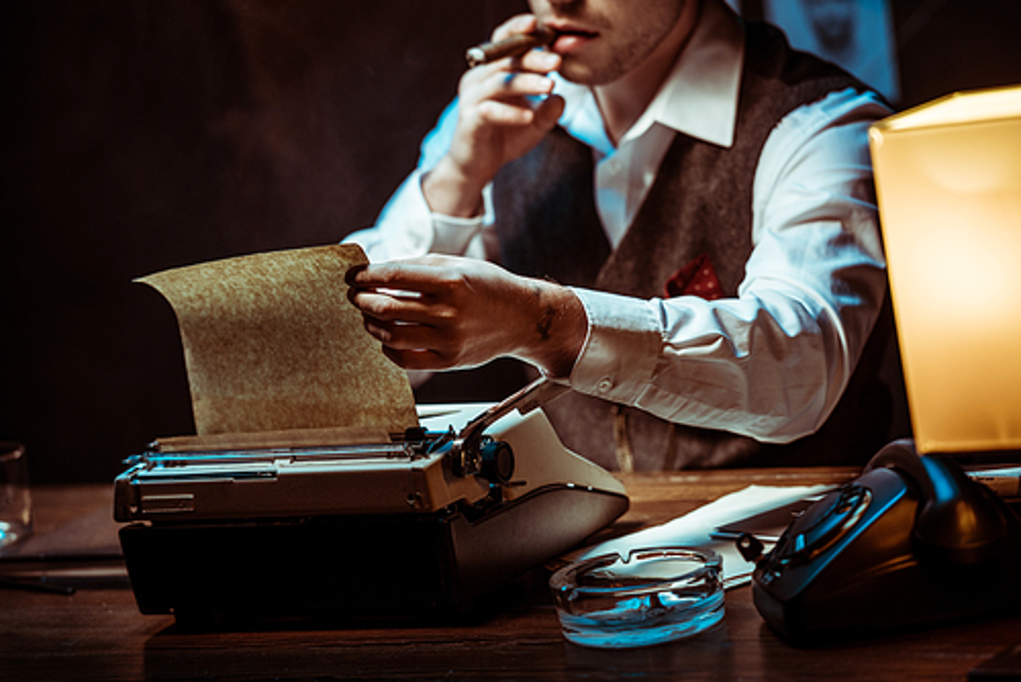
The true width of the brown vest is 17.1in.
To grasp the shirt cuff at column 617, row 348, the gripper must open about 2.5in.
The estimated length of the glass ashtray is 4.3in.
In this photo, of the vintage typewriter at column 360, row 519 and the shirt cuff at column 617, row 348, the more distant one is the shirt cuff.
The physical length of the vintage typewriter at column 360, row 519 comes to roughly 14.5in.
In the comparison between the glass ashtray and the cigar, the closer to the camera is the glass ashtray.
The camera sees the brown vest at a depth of 65.0in.
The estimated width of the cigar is 0.8in.
